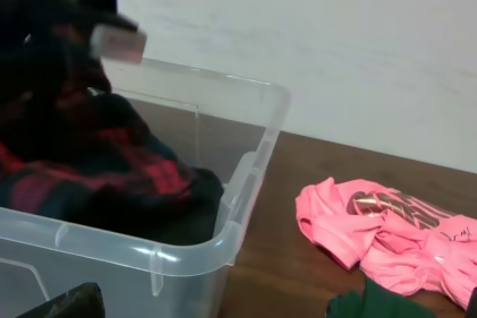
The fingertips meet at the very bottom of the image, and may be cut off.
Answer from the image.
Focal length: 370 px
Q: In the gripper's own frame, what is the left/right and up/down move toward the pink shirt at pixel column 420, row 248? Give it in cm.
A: Move the gripper 12.7 cm right and 12.9 cm down.
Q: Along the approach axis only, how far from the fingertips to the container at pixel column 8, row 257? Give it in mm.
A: Close to 79 mm.
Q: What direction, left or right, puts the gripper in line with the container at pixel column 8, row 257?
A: Left for the container at pixel column 8, row 257.
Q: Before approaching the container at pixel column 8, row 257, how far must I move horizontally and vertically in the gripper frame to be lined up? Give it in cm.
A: To center the container at pixel column 8, row 257 on the tool axis, the gripper moves 14.0 cm left and 4.1 cm down.
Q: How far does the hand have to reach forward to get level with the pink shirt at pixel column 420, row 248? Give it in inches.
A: 8.5 in or so.
